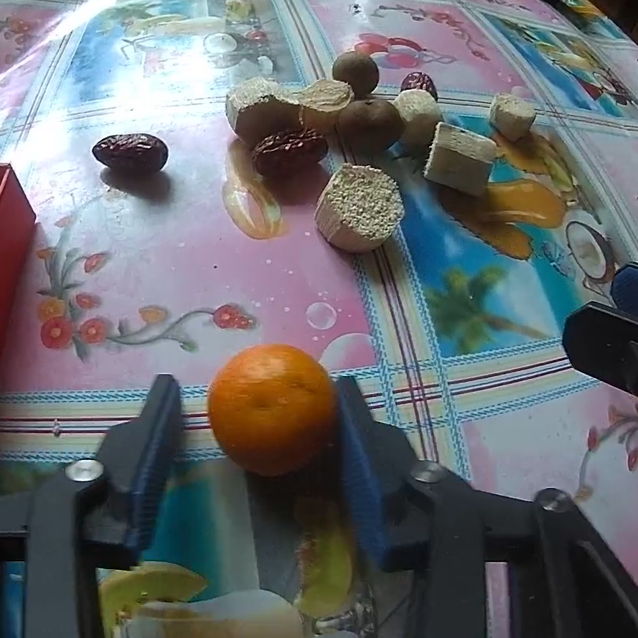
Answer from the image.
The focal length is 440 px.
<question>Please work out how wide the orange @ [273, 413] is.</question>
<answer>approximately 1.2 in</answer>
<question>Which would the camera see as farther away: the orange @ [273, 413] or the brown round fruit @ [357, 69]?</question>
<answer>the brown round fruit</answer>
